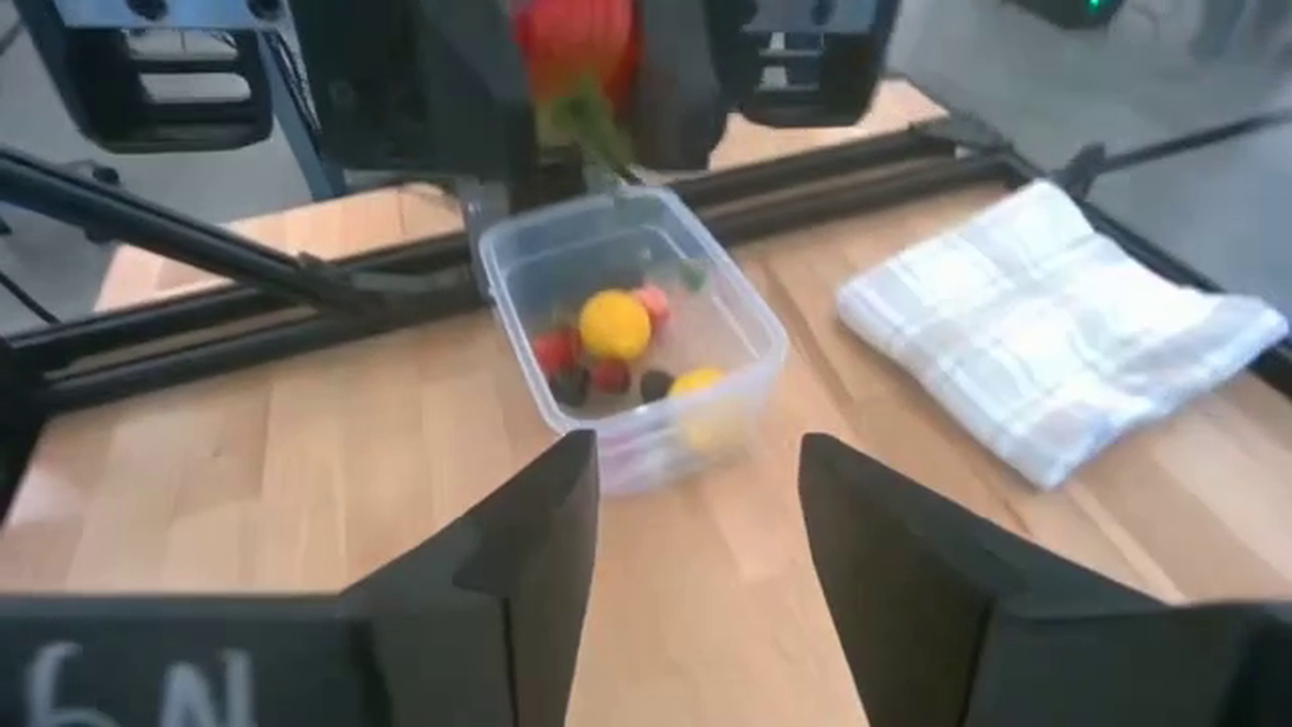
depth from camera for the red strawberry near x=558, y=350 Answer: ~0.398 m
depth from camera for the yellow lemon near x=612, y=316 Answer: ~0.395 m
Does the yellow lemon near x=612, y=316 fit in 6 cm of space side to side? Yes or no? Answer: yes
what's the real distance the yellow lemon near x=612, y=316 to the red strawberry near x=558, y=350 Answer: ~0.039 m
